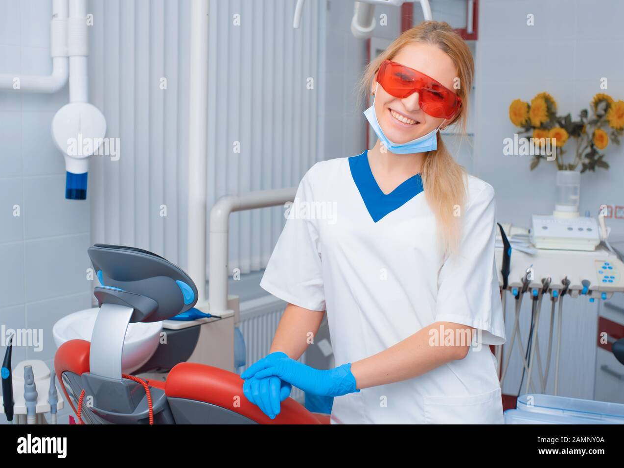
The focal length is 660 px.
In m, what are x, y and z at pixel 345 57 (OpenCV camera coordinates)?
(0.17, -0.92, 3.41)

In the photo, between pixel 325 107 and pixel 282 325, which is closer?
pixel 282 325

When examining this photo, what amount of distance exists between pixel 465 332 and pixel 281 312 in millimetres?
1927

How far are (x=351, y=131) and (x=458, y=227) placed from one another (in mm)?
2416

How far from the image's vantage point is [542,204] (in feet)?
12.5

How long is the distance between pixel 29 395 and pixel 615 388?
8.43ft

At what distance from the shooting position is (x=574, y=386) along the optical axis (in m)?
3.15

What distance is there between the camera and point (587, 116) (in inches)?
140

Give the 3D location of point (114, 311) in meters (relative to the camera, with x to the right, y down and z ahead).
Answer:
(-0.31, 0.12, 1.03)

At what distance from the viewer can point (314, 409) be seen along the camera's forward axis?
2092 mm

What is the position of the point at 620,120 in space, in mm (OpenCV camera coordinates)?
(1616, -594, 3456)

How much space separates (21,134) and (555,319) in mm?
2455

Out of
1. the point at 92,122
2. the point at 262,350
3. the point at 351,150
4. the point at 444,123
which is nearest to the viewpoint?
the point at 444,123

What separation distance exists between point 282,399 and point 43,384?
0.62 m

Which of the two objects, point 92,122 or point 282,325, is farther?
point 92,122

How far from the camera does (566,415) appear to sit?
4.02 ft

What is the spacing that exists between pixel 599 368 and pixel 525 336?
0.36 m

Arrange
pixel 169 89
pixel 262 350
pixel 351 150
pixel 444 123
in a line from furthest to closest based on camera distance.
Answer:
pixel 351 150 > pixel 262 350 > pixel 169 89 > pixel 444 123

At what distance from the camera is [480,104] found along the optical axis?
3906 mm

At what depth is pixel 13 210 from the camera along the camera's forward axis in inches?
75.5

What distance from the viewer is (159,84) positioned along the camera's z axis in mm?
2349

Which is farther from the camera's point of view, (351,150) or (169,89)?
(351,150)

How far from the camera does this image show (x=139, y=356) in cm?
143
